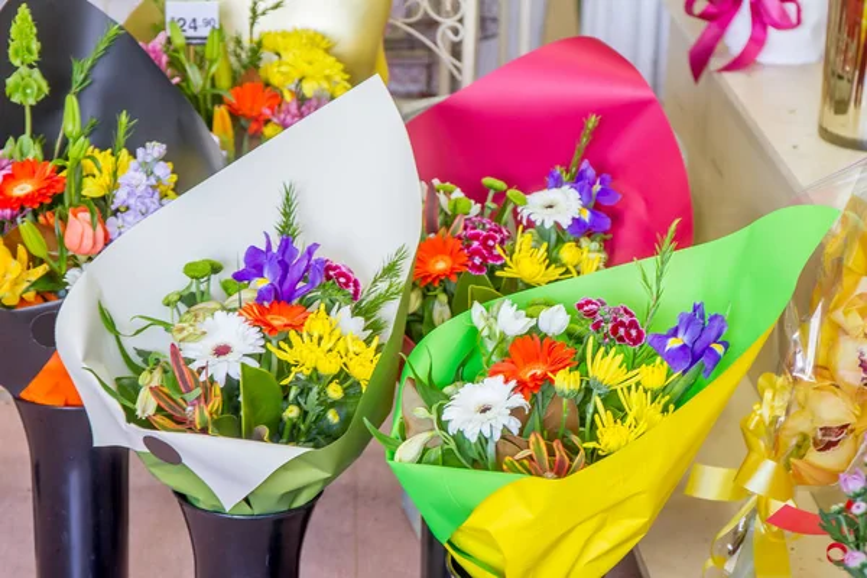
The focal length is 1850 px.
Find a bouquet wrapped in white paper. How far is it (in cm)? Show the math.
Position in the image: (256, 325)
Endpoints: (152, 468), (395, 109)
Apparent size = √((395 − 152)² + (468 − 109)²) = 434 px
Real size ≈ 45.1 cm
Depth = focal length × real size / apparent size = 1850 × 45.1 / 434 = 192.2 cm
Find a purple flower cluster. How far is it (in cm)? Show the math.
Position in the image: (139, 190)
Endpoints: (113, 239), (164, 145)
Apparent size = √((164 − 113)² + (239 − 145)²) = 107 px
Real size ≈ 12.3 cm
Depth = focal length × real size / apparent size = 1850 × 12.3 / 107 = 212.7 cm
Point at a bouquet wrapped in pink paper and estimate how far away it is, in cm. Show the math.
Position in the image: (541, 179)
Endpoints: (413, 275), (653, 96)
Apparent size = √((653 − 413)² + (275 − 96)²) = 299 px
Real size ≈ 35.7 cm
Depth = focal length × real size / apparent size = 1850 × 35.7 / 299 = 220.9 cm
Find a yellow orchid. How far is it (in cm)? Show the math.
Position in the image: (821, 434)
Endpoints: (808, 484), (833, 385)
Apparent size = √((833 − 808)² + (484 − 385)²) = 102 px
Real size ≈ 10.2 cm
Depth = focal length × real size / apparent size = 1850 × 10.2 / 102 = 185.0 cm
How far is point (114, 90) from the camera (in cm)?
223.3
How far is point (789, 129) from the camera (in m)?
2.39
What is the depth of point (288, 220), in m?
1.98
